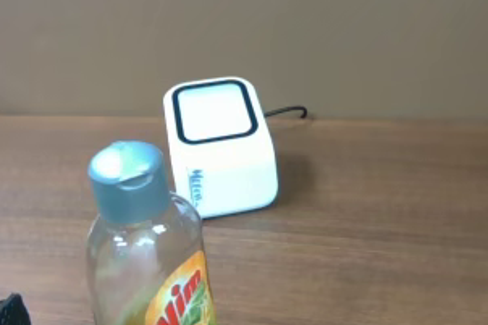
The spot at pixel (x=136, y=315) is 9.3 centimeters above the tabletop.
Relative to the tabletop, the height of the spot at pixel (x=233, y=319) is 0.0 centimeters.
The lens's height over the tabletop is 26.2 centimeters.
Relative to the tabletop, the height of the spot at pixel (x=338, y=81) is 4.8 centimeters.
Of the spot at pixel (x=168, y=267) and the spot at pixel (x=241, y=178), the spot at pixel (x=168, y=267) is higher.
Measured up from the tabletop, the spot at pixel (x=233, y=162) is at 5.0 centimeters.
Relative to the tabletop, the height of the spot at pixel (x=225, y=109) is 7.4 centimeters.
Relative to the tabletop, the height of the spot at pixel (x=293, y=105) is 1.6 centimeters.
